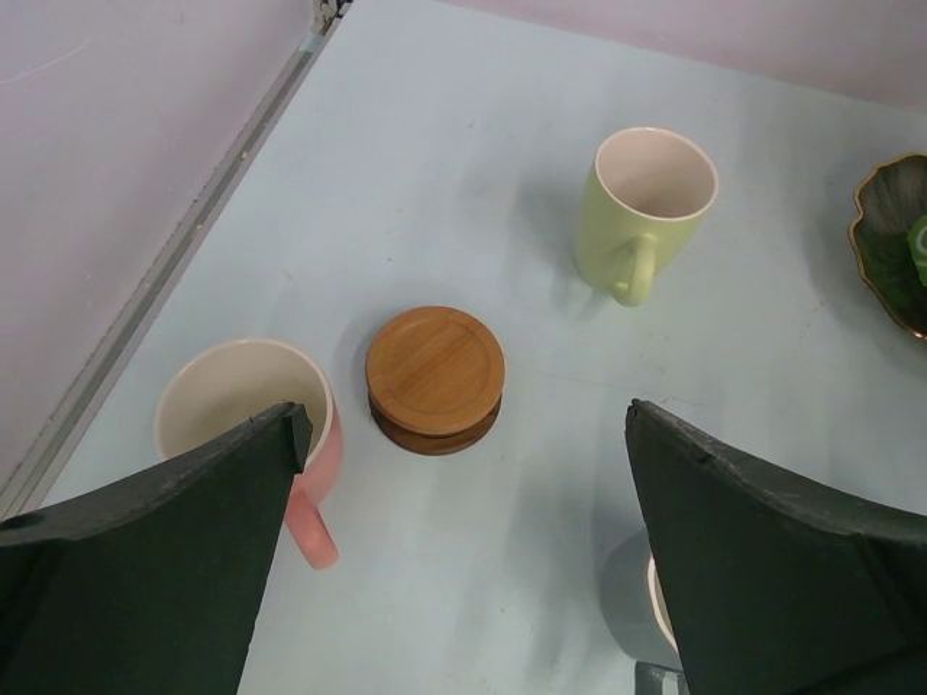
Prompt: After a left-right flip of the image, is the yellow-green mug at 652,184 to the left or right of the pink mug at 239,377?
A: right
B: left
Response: B

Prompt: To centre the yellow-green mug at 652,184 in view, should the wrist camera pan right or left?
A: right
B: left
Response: A

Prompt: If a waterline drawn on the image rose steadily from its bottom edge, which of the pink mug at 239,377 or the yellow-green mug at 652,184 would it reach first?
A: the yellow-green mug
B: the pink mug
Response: B

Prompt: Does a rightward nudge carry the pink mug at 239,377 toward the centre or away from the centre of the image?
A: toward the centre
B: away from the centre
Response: A

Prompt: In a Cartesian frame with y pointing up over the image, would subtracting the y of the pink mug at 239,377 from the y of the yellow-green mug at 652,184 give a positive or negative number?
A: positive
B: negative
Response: A

